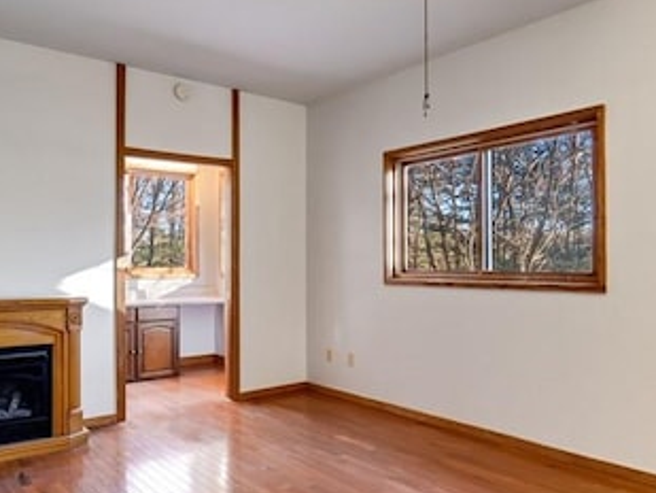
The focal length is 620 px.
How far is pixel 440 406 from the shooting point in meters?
4.38

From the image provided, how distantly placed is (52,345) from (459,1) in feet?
11.1

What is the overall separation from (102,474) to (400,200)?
2.81 m

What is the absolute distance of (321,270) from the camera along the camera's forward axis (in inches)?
223

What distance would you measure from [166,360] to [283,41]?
149 inches

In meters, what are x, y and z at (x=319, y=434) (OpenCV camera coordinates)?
(-0.04, 1.30, 4.31)

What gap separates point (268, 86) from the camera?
528cm

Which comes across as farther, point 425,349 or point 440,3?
point 425,349

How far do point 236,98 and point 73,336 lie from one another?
2378 millimetres

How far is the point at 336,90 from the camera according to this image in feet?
17.6

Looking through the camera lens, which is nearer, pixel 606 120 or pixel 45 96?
pixel 606 120

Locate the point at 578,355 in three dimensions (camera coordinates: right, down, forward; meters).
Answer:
(1.46, 0.63, 3.45)

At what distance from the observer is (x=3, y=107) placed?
4378mm

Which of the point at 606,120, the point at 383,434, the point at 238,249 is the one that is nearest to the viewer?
the point at 606,120

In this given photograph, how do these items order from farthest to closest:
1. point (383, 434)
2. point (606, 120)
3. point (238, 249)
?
1. point (238, 249)
2. point (383, 434)
3. point (606, 120)

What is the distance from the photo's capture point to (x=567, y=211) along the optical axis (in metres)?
3.65

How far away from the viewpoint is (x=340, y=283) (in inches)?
214

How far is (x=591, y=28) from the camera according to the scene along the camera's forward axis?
134 inches

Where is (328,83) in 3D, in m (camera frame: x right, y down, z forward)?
(0.02, -1.36, 5.17)

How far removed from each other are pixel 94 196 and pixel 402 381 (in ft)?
8.80

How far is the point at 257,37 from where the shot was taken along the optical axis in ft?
13.5

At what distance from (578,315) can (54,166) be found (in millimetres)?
3681

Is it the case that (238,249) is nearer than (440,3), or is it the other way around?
(440,3)
